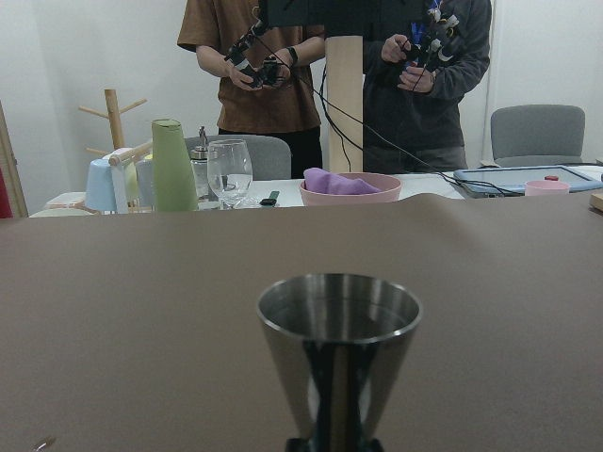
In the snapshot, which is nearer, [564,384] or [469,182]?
[564,384]

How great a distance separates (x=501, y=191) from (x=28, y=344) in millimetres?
967

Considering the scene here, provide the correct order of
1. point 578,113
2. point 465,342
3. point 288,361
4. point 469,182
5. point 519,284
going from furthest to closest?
1. point 578,113
2. point 469,182
3. point 519,284
4. point 465,342
5. point 288,361

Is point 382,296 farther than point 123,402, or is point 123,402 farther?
point 123,402

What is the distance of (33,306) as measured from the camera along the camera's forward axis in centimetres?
39.4

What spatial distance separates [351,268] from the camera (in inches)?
17.48

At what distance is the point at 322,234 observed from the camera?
546 millimetres

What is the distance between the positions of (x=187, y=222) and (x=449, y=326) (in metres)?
0.40

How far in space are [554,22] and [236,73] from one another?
193.0cm

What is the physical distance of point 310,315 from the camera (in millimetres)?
161

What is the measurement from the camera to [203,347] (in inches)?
12.73

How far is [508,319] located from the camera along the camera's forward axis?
341 millimetres

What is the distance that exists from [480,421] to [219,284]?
0.846ft

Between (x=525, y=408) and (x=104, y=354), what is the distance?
0.922ft

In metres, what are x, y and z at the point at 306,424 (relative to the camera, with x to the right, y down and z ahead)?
(0.001, 0.058, 0.130)

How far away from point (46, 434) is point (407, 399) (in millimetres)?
208

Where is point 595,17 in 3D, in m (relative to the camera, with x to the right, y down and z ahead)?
(1.602, -1.153, 2.369)

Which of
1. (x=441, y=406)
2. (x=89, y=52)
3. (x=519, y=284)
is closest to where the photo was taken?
(x=441, y=406)

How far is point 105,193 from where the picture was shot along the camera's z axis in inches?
31.03

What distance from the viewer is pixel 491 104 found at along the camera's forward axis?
2.48 m

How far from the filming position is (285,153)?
1.35m

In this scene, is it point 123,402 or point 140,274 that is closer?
point 123,402

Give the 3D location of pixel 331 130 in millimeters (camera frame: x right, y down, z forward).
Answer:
(81, -275, 1226)
